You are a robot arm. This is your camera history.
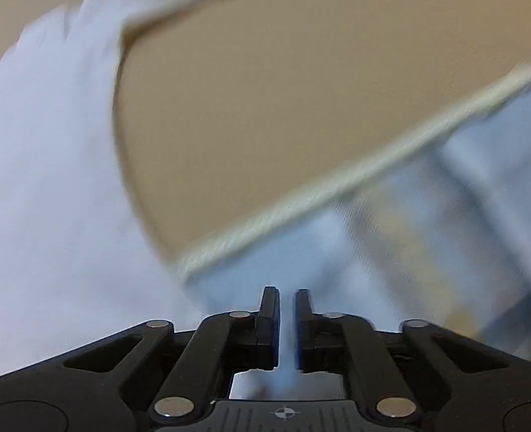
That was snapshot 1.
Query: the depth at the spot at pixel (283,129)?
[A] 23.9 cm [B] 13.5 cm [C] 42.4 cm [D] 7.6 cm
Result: A
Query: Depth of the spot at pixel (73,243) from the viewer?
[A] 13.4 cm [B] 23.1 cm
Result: B
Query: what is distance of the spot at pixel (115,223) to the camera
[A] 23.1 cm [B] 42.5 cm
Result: A
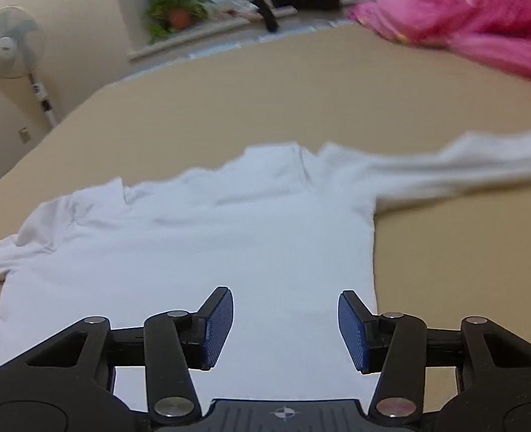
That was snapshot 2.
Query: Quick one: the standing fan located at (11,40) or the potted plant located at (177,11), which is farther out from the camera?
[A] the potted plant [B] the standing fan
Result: A
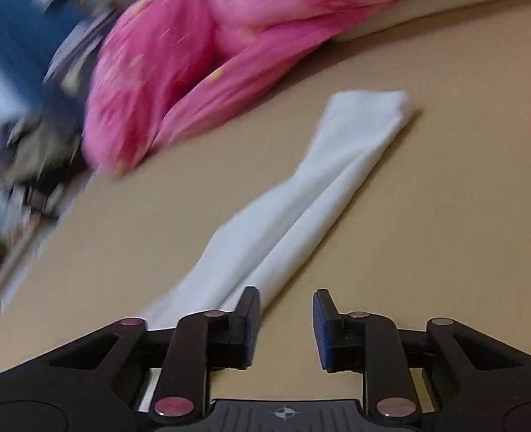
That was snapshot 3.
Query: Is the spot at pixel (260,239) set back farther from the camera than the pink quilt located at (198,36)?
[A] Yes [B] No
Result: B
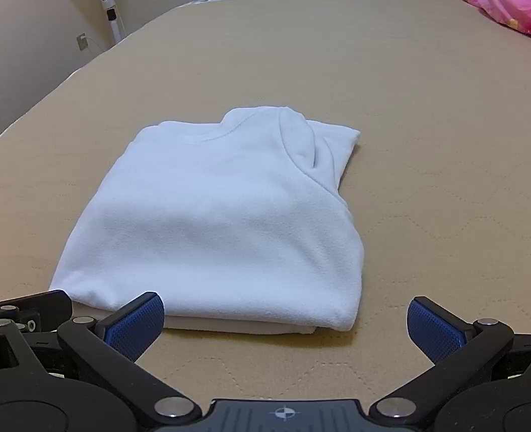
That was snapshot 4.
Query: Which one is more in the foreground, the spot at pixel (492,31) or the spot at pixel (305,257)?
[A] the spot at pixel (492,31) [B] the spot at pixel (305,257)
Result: B
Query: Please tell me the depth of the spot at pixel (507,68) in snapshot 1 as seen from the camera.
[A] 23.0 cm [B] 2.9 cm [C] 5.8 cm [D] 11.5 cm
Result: A
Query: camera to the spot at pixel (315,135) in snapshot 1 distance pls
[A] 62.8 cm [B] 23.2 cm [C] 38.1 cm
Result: B
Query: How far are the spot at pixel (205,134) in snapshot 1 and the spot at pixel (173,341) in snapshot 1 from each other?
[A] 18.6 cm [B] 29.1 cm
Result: A
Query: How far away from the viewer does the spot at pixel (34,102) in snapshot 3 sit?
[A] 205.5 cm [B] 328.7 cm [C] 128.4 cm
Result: A
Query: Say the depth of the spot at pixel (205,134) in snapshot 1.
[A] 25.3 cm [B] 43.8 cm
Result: A
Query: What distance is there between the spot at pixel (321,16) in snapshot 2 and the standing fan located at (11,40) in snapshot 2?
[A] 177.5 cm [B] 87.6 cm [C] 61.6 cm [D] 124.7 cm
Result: A
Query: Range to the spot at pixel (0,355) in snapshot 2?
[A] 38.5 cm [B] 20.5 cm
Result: A
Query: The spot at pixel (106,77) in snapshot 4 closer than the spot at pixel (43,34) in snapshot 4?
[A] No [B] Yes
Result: B
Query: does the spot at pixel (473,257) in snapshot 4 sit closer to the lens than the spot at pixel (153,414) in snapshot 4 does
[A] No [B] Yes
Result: A
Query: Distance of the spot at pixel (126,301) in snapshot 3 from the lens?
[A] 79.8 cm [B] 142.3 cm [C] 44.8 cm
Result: C
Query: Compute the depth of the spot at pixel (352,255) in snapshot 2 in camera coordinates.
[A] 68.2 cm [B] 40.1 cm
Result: B
